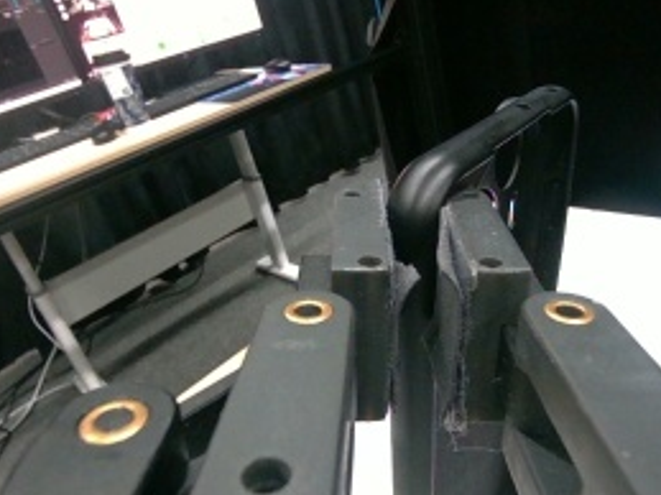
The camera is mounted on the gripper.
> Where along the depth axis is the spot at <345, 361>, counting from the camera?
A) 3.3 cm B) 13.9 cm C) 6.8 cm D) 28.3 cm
C
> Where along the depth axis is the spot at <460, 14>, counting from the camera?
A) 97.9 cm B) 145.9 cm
B
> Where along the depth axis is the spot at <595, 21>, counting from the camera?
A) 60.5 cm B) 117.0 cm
B
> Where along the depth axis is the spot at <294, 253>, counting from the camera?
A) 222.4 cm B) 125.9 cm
A
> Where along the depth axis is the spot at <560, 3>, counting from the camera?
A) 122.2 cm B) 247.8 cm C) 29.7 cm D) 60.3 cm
A
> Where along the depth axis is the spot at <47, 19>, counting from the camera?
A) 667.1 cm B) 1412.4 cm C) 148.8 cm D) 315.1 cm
C
